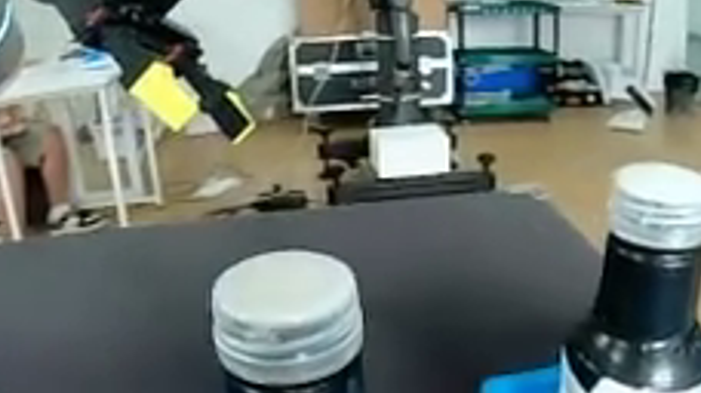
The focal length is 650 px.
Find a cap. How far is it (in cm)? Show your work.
Position in the image: (287, 305)
Edges: (213, 317), (361, 317)
Apparent size = 361 - 213 = 148 px
Real size: about 3.8 cm
Depth = focal length * real size / apparent size = 650 * 3.8 / 148 = 16.7 cm
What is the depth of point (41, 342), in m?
0.502
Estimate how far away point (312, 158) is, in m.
3.380
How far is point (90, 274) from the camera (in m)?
0.616
